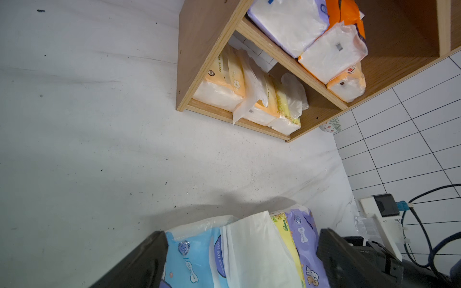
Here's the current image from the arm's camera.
Counting only the direction the gripper points, the blue box seen at x=192, y=259 is ahead of the jaw tips by 42 millimeters.
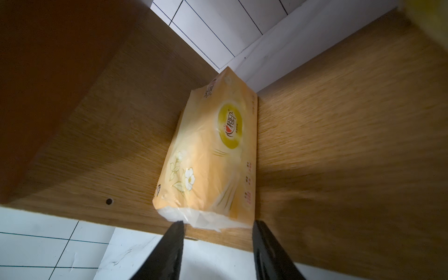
Counting only the direction the gripper points, the pale orange tissue pack seen at x=213, y=155 is ahead of the jaw tips by 36 millimeters.
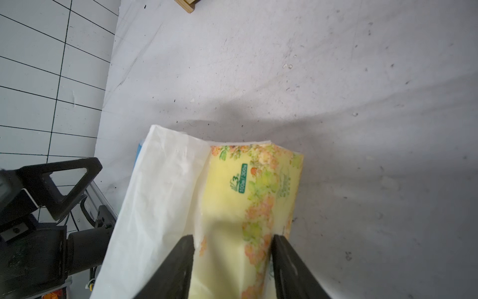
Counting only the direction the gripper points, the yellow pack seen at x=227, y=196 is ahead of the jaw tips by 10 millimeters.
